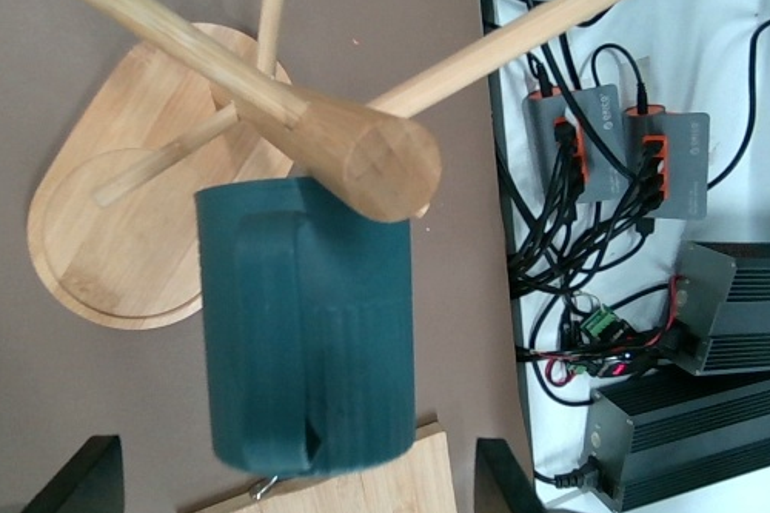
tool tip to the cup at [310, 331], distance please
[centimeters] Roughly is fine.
I'd put it at 4 cm.

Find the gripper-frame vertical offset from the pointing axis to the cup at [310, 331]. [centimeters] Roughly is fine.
It's 3 cm up.

